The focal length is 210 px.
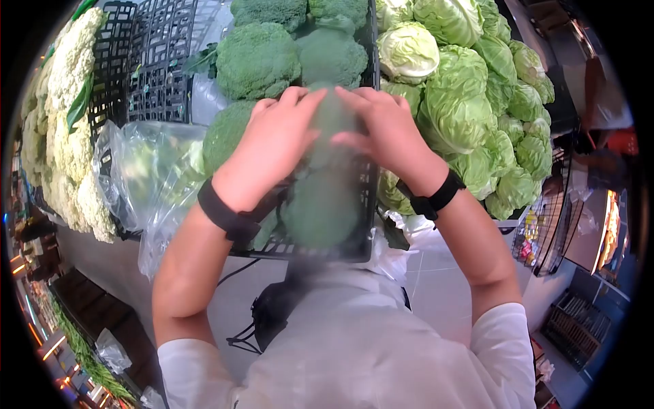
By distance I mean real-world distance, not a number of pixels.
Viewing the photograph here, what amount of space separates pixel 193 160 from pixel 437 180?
347 mm

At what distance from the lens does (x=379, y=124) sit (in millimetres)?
222

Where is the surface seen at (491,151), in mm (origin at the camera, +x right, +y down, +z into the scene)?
(377, -123, 350)

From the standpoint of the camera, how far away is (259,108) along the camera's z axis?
229mm

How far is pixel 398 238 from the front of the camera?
1.284 ft

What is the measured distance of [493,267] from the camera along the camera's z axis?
0.652ft

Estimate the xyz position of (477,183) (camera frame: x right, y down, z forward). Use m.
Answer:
(0.316, -0.046, 0.349)

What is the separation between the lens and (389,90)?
34.2cm

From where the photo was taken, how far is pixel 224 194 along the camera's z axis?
0.591 ft

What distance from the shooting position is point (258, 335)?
34.7cm

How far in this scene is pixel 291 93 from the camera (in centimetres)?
22.5

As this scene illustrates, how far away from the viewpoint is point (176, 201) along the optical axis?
282 mm

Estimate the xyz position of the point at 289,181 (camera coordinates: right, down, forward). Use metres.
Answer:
(-0.056, -0.039, 0.330)
